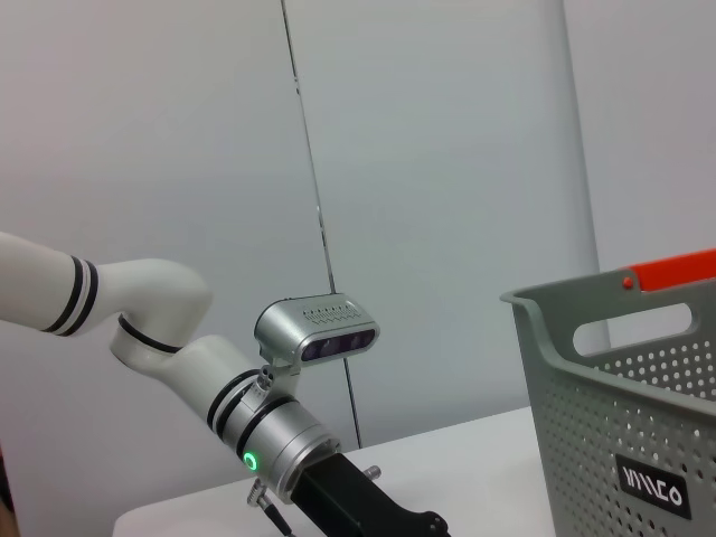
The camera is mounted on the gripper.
depth check: the surface at [563, 40] beyond the surface at [194, 322]?
a. No b. Yes

b. Yes

How far does the surface at [500, 107] sit from the surface at [64, 177]?
a. 28cm b. 54cm c. 8cm d. 15cm

b. 54cm

From the surface at [26, 52], how far is the surface at [563, 40]?
a. 65cm b. 28cm c. 43cm d. 99cm

a. 65cm

For this image, determine the depth of the surface at [64, 177].
a. 79cm b. 53cm

a. 79cm

Where along the depth axis is the surface at [500, 107], counting from the camera?
a. 88cm b. 55cm c. 21cm d. 34cm

a. 88cm

